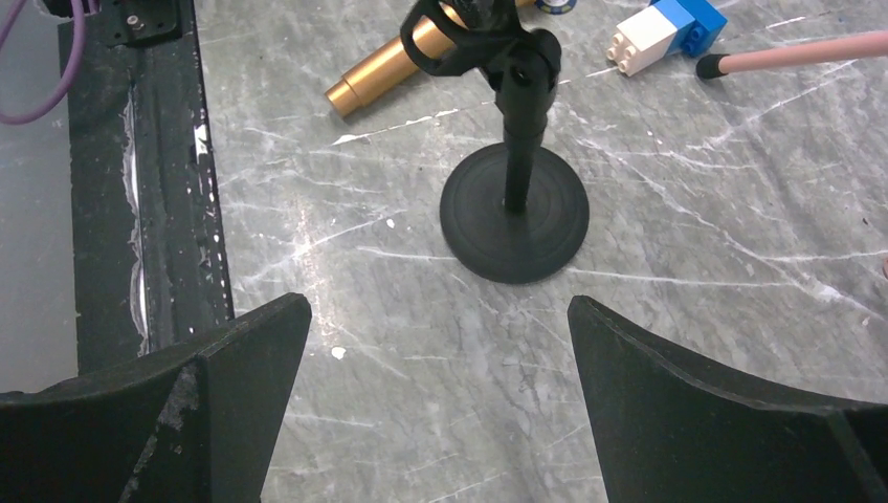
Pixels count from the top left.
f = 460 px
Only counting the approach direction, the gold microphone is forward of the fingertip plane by 27.6 cm.
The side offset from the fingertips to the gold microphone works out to 5.0 cm left.
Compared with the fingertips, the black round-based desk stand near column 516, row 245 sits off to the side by 5.3 cm right.
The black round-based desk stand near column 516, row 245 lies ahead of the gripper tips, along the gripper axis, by 14.0 cm.
